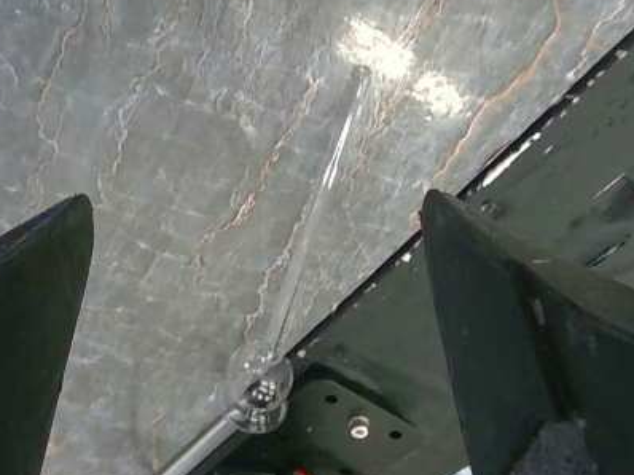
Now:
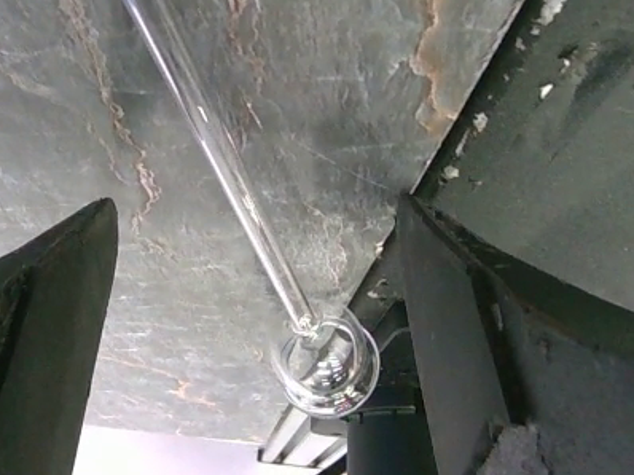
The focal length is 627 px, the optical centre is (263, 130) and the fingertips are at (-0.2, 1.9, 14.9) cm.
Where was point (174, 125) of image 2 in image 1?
[296, 176]
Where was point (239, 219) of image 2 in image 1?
[276, 256]
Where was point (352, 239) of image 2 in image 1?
[323, 295]
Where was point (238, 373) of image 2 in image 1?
[119, 440]
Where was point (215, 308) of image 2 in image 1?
[179, 341]
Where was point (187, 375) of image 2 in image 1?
[63, 436]
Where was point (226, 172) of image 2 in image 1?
[303, 219]
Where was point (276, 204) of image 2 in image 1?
[302, 251]
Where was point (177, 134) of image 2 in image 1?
[291, 182]
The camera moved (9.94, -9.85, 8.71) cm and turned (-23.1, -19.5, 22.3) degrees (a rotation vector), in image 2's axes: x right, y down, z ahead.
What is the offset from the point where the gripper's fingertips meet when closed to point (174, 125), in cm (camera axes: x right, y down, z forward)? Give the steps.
In image 1: (296, 176)
Lens distortion: small
With the camera's turn undone = (296, 176) rotated by (23.1, 19.5, -22.3) degrees = (493, -153)
Shift in x = 493 − 174 = 319 px
Pixels from centre = 493 − 263 = 230 px
Depth = (focal length × move right − pixels from centre × move ahead) / shift = (627 × 9.94 − 230 × 8.71) / 319 = (6232.38 − 2003.3) / 319 = 4229.08 / 319 = 13.3 cm
Right of the camera = (x − centre x) × depth / focal length = (174 − 263) × 13.3 / 627 = -1.9 cm
Down from the camera = (y − centre y) × depth / focal length = (125 − 130) × 13.3 / 627 = -0.1 cm
Offset = (right, down, depth) − fingertips = (-1.9, -0.1, 13.3) − (-0.2, 1.9, 14.9) = (-1.7, -2.0, -1.6) cm
Between the fingers? no
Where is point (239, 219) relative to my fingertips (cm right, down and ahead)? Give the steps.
In image 1: (276, 256)
Lens distortion: small
With the camera's turn undone = (276, 256) rotated by (23.1, 19.5, -22.3) degrees = (498, -57)
Shift in y = -57 − 219 = -276 px
Pixels from centre = -57 − 130 = -187 px
Depth = (focal length × move down − pixels from centre × move ahead) / shift = (627 × (-9.85) − (-187) × 8.71) / (-276) = (-6175.95 − (-1628.77)) / (-276) = -4547.18 / (-276) = 16.5 cm
Right of the camera = (x − centre x) × depth / focal length = (239 − 263) × 16.5 / 627 = -0.6 cm
Down from the camera = (y − centre y) × depth / focal length = (219 − 130) × 16.5 / 627 = 2.3 cm
Offset = (right, down, depth) − fingertips = (-0.6, 2.3, 16.5) − (-0.2, 1.9, 14.9) = (-0.4, 0.4, 1.6) cm
Between the fingers? maybe
